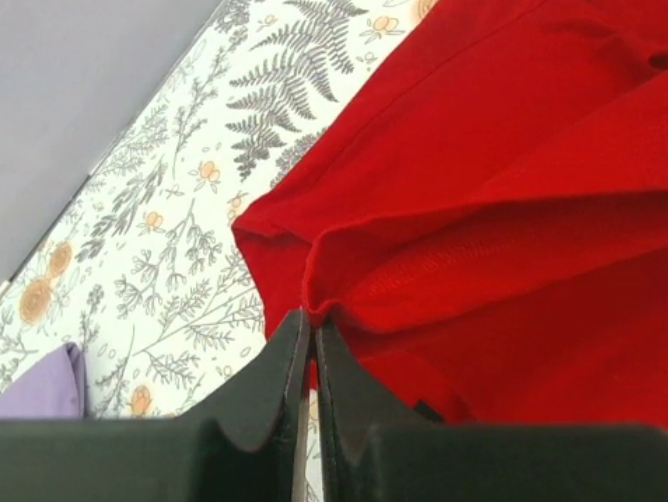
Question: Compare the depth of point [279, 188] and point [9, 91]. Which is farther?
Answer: point [9, 91]

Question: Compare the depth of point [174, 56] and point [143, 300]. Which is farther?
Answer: point [174, 56]

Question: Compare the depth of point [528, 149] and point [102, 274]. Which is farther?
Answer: point [102, 274]

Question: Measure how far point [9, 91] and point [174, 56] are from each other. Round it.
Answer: roughly 14 cm

